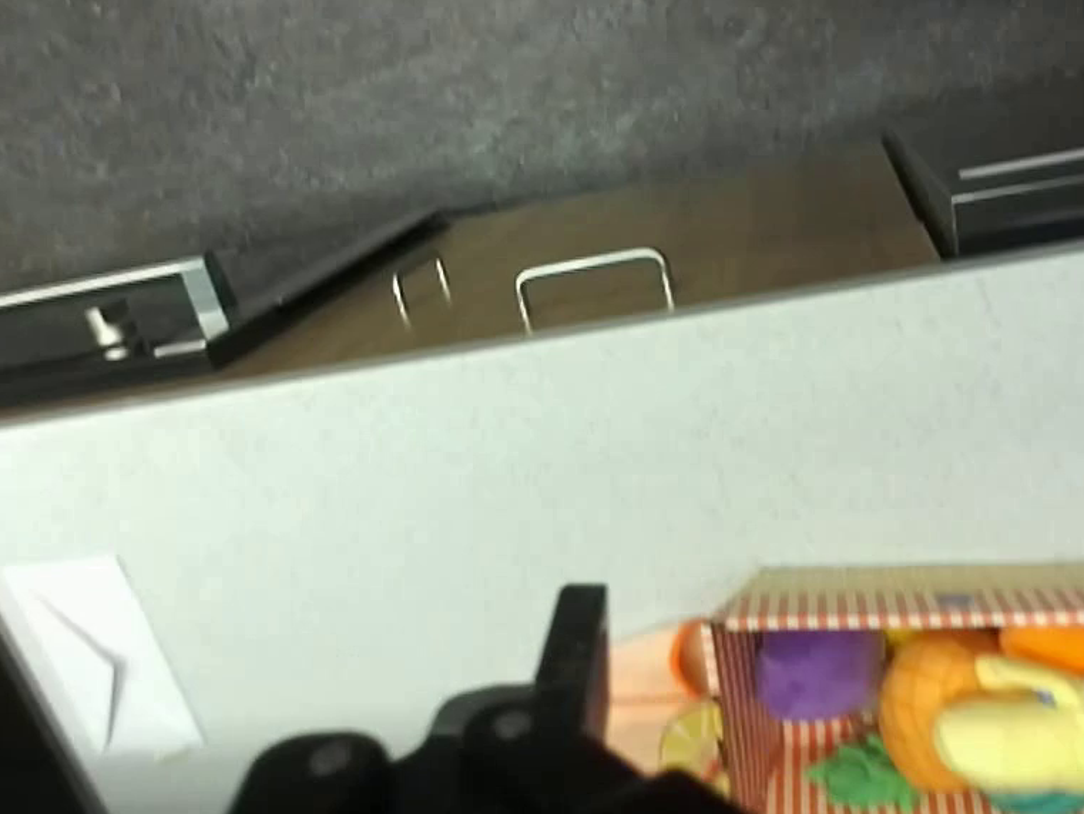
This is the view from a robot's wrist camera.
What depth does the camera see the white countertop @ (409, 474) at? It's about 0.680 m away.
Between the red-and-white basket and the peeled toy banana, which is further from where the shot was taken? The red-and-white basket is farther.
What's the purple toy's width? Looks like 0.073 m.
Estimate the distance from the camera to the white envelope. Around 0.785 m.
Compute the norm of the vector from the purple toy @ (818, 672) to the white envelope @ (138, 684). roughly 0.520 m
